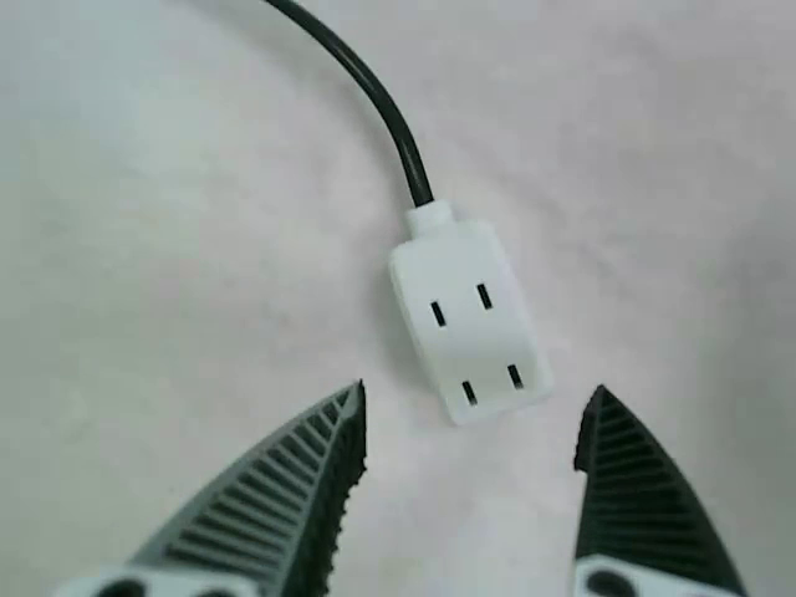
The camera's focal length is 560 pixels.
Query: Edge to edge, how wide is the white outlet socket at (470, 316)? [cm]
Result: 2.8cm
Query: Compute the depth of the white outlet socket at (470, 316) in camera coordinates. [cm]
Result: 13.7cm
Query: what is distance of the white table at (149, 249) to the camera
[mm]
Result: 160mm
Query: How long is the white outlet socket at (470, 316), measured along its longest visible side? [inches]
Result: 2.2in
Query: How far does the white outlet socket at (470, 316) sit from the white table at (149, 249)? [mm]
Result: 93mm
